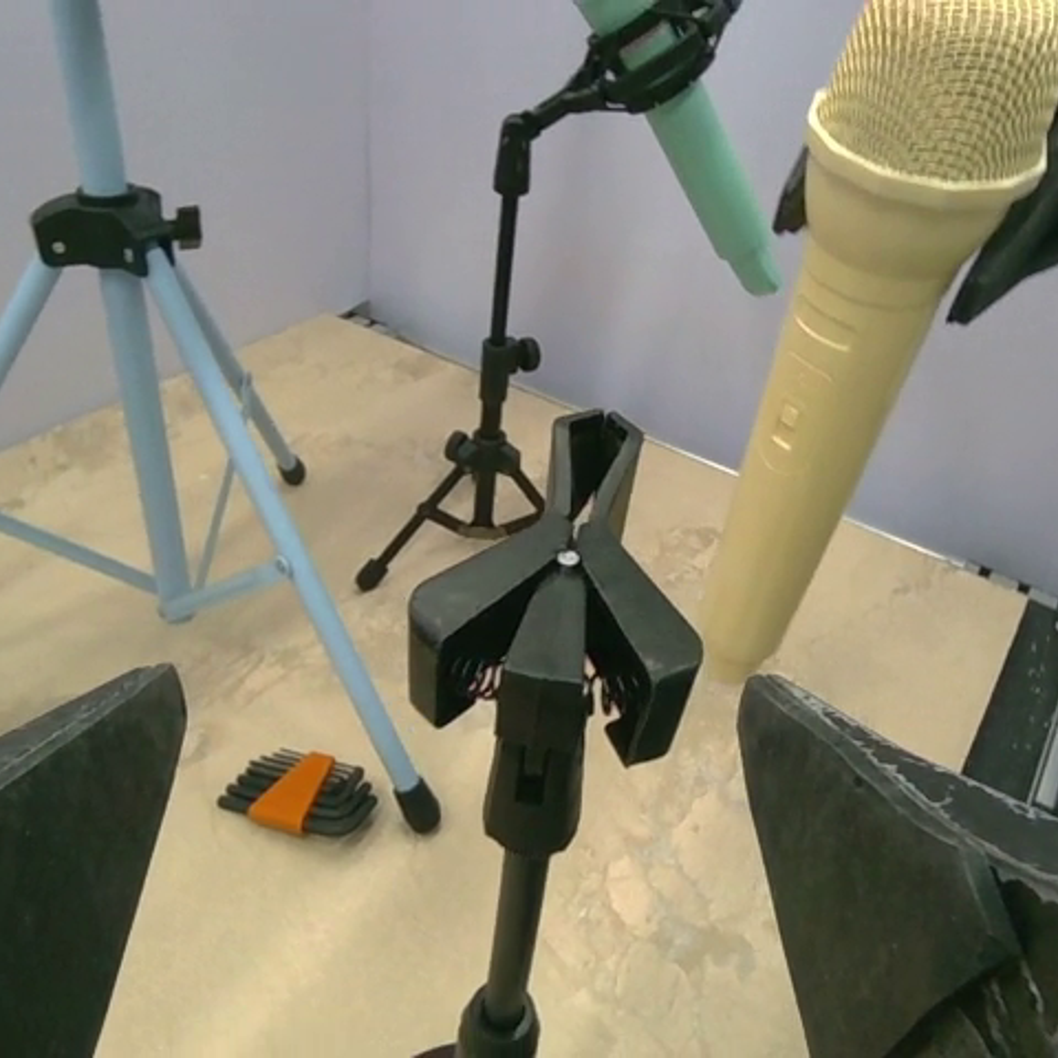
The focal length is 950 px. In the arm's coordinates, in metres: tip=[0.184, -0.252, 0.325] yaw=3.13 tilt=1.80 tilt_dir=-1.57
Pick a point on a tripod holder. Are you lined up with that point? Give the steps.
Tripod holder: pixel (549, 633)
Where the gripper would land, going straight down: below the picture
Gap right in the picture ≈ 0.015 m
Gap up in the picture ≈ 0.018 m
Picture right, in the arm's axes = (cos(yaw), sin(yaw)) = (cos(3.13), sin(3.13)) = (-1.000, 0.012)
Picture up, in the arm's axes = (-sin(yaw), cos(yaw)) = (-0.012, -1.000)
Move = gap right × picture right + gap up × picture up = 0.015 × (-1.000, 0.012) + 0.018 × (-0.012, -1.000) = (-0.015, -0.018) m
New position = tip + move = (0.184, -0.252) + (-0.015, -0.018) = (0.169, -0.270) m
Distance to move = √((-0.015)² + (-0.018)²) = 0.023 m
Lined up (within 0.02 m)? 0.023 ≥ 0.02, so no
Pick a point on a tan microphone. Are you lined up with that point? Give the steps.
Tan microphone: pixel (931, 111)
Where the gripper would land, going straight down: below the picture
Gap right in the picture ≈ 0.086 m
Gap up in the picture ≈ 0.091 m
Picture right, in the arm's axes = (cos(yaw), sin(yaw)) = (cos(3.13), sin(3.13)) = (-1.000, 0.012)
Picture up, in the arm's axes = (-sin(yaw), cos(yaw)) = (-0.012, -1.000)
Move = gap right × picture right + gap up × picture up = 0.086 × (-1.000, 0.012) + 0.091 × (-0.012, -1.000) = (-0.087, -0.090) m
New position = tip + move = (0.184, -0.252) + (-0.087, -0.090) = (0.097, -0.342) m
Distance to move = √((-0.087)² + (-0.090)²) = 0.125 m
Lined up (within 0.02 m)? 0.125 ≥ 0.02, so no
